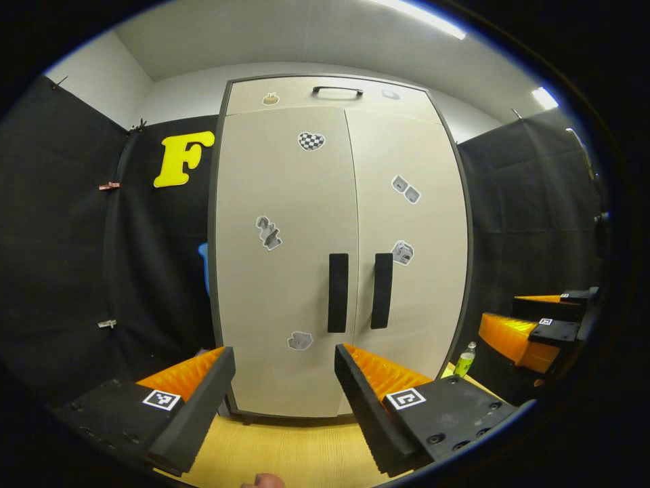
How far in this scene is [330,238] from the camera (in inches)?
14.59

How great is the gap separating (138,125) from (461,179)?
4.897 feet

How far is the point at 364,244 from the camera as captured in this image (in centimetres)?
37.5

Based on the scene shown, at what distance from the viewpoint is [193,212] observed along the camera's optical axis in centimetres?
79.4

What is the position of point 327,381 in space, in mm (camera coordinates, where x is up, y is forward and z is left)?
(-330, 375, -21)

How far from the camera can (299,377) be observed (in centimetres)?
37.1

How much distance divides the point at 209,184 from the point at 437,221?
17.73 inches

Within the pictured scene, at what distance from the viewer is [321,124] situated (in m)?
0.37

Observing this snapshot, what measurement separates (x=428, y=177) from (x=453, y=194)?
71 millimetres

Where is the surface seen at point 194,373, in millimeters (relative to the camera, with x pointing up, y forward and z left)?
(-83, 84, 68)

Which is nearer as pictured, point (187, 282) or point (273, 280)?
point (273, 280)

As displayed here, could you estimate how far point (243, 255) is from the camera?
36.2 centimetres

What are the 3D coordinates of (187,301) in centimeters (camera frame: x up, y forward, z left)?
(-29.3, 77.6, 59.3)

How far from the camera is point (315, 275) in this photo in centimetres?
36.9

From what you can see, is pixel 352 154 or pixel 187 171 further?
pixel 187 171

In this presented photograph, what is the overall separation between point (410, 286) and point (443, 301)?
0.10 meters

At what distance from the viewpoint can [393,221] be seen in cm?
38.0

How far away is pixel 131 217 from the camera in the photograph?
67.2 cm

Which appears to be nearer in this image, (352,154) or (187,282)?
(352,154)

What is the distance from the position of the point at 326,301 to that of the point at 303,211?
0.18 meters

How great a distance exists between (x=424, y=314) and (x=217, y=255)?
16.78 inches
